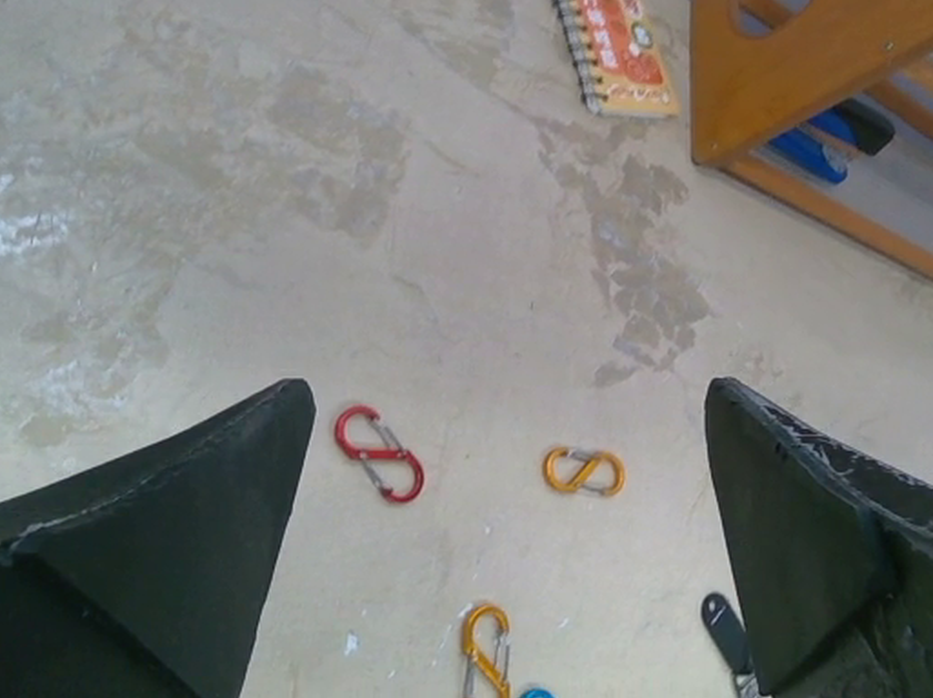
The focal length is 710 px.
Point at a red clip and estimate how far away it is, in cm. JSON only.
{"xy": [393, 451], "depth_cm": 32.4}
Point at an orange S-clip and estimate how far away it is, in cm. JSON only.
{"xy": [591, 458], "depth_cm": 38.5}
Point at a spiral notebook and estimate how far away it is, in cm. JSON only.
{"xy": [622, 77], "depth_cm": 48.3}
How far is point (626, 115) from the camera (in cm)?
48.8
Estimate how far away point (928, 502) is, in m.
0.082
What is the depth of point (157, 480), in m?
0.088
